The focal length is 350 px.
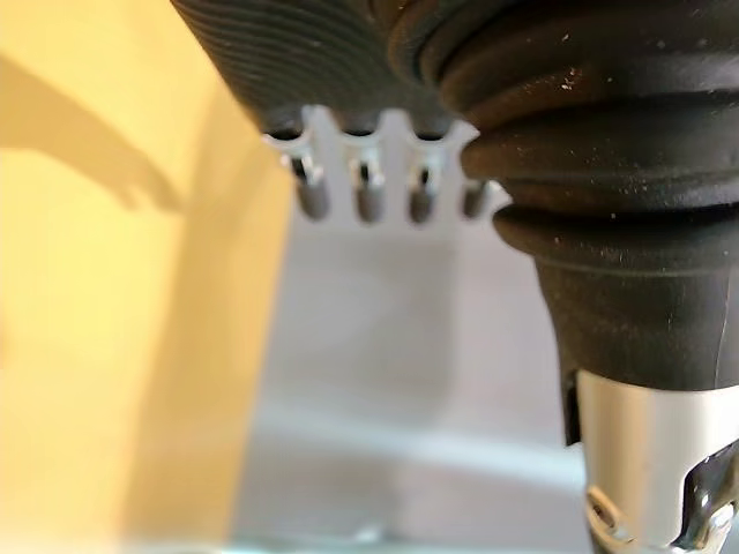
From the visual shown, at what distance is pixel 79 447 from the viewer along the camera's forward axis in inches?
6.48

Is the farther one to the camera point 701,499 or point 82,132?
point 82,132

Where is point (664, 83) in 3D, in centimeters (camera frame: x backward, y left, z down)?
(-4.4, -3.6, -2.6)

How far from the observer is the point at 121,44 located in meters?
0.16

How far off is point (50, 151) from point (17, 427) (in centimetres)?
10.6

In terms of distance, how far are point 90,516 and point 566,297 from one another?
24.6 cm

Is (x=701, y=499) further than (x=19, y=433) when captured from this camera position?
No

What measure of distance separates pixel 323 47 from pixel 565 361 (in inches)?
3.31

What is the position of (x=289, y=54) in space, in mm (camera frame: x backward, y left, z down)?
(-78, 20, -52)

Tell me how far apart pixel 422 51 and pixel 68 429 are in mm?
205

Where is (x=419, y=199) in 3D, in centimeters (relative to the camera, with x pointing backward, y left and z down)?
(-15.7, -1.8, -4.0)

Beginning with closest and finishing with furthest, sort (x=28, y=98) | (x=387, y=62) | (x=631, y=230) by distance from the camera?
(x=631, y=230) → (x=387, y=62) → (x=28, y=98)

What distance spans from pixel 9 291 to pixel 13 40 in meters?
0.09

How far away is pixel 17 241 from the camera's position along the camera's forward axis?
12.4 cm

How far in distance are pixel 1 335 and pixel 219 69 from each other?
0.398 feet

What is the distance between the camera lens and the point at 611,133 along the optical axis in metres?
0.05

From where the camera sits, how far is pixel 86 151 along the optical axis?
0.15 meters

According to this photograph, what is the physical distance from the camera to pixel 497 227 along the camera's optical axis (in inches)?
2.86

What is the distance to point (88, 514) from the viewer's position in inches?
6.99

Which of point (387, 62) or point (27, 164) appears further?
point (27, 164)

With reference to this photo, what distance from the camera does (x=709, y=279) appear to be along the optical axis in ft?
0.17

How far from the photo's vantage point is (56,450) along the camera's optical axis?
15.1 cm

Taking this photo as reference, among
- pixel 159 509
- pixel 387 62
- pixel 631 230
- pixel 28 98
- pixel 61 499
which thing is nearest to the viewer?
pixel 631 230
